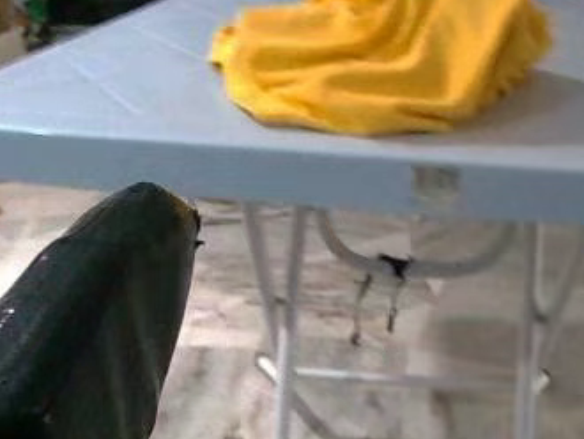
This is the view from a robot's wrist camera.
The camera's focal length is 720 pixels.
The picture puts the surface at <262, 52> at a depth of 56.3 cm.
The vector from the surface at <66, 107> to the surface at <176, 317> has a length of 51.5 cm.
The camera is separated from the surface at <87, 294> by 7.1 cm.
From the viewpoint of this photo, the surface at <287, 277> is 100.7 cm away.
